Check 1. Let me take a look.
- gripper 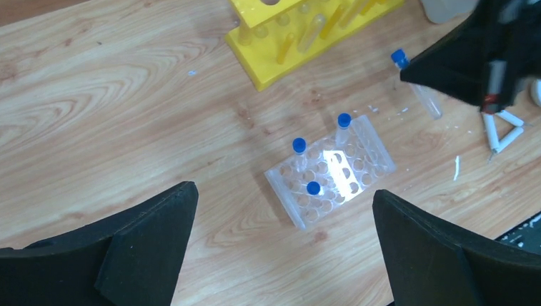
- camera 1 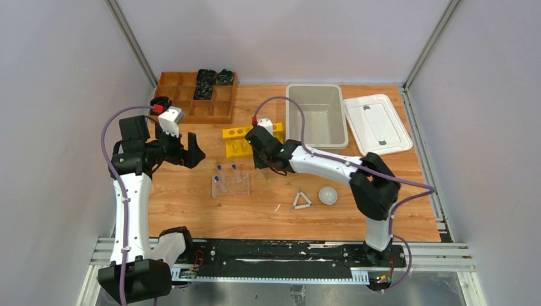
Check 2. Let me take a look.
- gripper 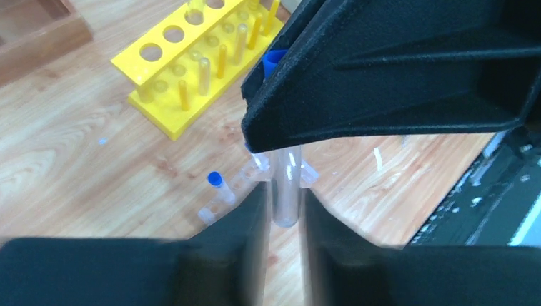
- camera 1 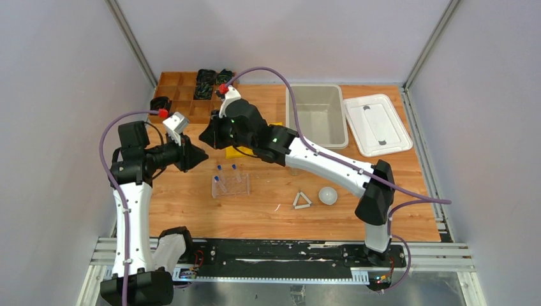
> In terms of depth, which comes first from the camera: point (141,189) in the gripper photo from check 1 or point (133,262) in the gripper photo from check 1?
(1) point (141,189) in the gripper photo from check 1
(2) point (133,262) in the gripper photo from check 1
2
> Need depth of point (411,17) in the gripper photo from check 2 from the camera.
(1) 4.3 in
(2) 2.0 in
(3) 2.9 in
3
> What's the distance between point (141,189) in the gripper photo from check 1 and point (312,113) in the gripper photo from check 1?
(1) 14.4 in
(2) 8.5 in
2
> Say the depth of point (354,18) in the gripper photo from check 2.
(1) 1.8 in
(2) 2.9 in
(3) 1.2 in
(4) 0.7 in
2
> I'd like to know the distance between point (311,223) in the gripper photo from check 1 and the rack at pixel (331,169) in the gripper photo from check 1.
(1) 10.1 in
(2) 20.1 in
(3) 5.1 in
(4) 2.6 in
4
